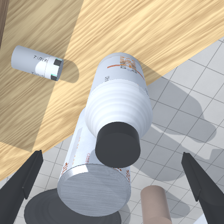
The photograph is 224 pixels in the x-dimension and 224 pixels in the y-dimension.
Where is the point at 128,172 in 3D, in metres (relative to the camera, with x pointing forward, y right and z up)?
(0.197, 0.015, -0.055)

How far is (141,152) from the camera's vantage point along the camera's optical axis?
0.32 metres

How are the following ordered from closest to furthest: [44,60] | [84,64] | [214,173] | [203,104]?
[44,60] < [84,64] < [203,104] < [214,173]

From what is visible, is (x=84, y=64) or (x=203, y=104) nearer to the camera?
(x=84, y=64)

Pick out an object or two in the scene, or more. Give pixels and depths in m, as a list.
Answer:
- battery (37, 63): 0.235 m
- can (91, 178): 0.182 m
- bottle (118, 110): 0.155 m
- cylinder (155, 206): 0.324 m
- plate (59, 212): 0.395 m

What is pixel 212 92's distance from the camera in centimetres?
27.1

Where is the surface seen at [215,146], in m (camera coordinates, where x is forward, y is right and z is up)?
(0.313, 0.149, -0.049)

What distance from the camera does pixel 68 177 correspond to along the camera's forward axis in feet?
0.60

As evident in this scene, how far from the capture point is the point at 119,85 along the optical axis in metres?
0.17

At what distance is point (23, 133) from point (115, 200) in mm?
182

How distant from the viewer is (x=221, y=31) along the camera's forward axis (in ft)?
0.77

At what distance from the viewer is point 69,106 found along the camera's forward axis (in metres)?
0.29

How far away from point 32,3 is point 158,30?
0.14m

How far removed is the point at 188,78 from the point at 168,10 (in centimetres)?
8.2

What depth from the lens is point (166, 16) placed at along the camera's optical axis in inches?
9.04

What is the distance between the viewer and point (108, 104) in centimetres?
15.9

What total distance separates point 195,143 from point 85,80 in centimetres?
17.9

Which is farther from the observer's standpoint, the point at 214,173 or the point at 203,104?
the point at 214,173
